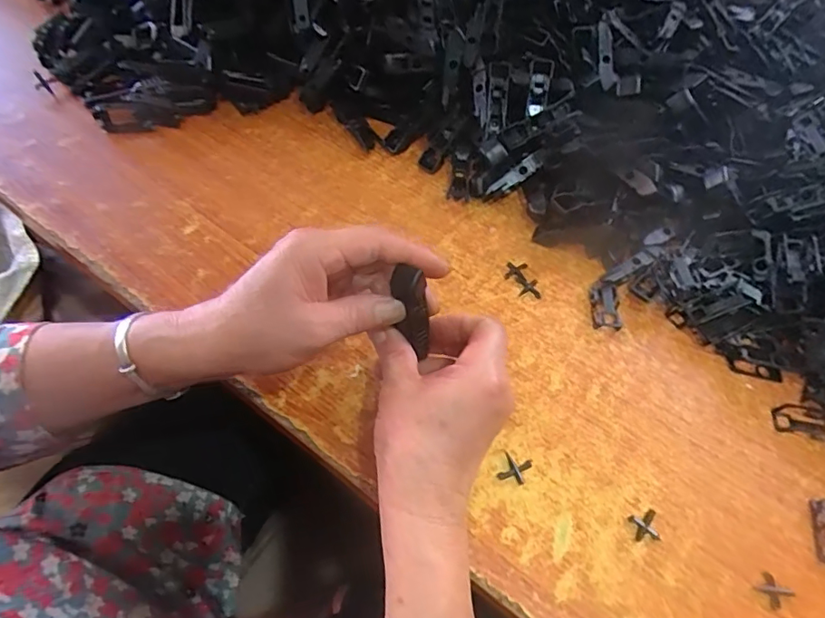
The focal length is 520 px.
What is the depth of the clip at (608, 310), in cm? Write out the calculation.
Opposite edges: (607, 284), (614, 330)
Actual size ≈ 3.6 cm
Size in the image = √((614 − 607)² + (330 − 284)²) = 47 px
Distance = focal length × actual size / size in the image = 520 × 3.6 / 47 = 39.8 cm
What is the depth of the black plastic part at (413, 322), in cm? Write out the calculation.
Opposite edges: (410, 265), (418, 361)
Actual size ≈ 5.9 cm
Size in the image = √((418 − 410)² + (361 − 265)²) = 96 px
Distance = focal length × actual size / size in the image = 520 × 5.9 / 96 = 32.0 cm
